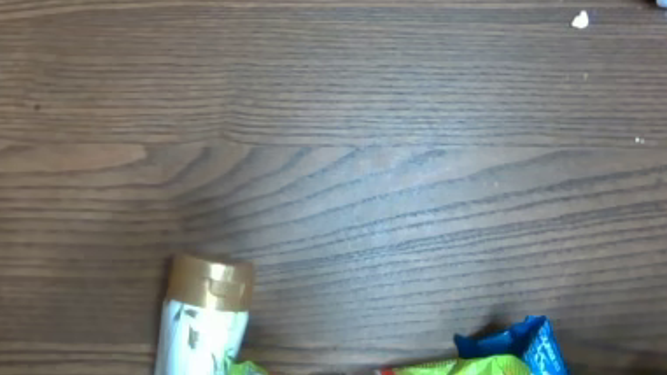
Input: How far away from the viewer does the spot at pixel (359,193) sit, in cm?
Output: 35.8 centimeters
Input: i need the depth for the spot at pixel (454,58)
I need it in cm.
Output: 37.3 centimeters
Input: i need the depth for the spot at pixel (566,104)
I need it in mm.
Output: 377 millimeters
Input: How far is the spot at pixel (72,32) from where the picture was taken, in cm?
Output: 35.0 centimeters
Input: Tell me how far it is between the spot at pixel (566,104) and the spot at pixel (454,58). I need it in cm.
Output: 7.7 centimeters
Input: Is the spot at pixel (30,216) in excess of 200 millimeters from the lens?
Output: Yes
